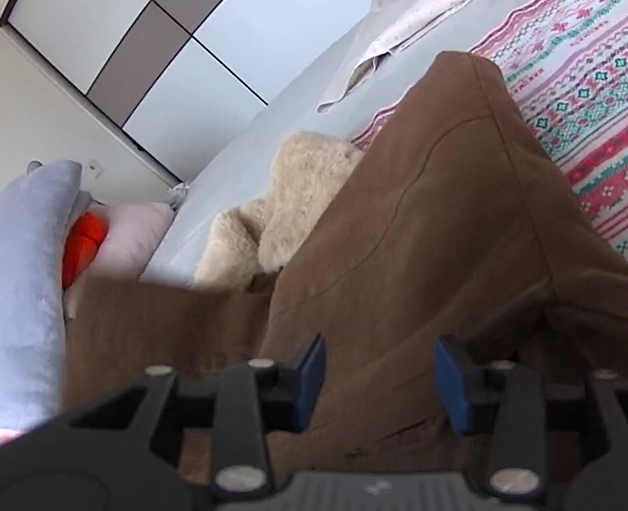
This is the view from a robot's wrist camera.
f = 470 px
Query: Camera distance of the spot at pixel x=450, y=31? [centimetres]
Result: 53.9 cm
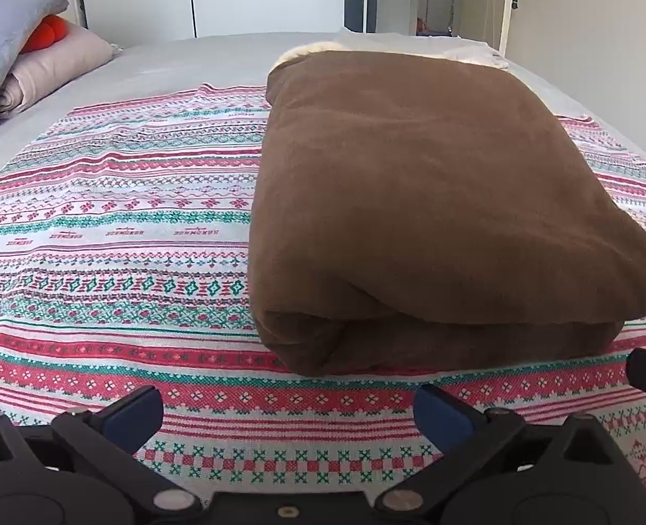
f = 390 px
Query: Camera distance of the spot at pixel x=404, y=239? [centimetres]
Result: 19.3 cm
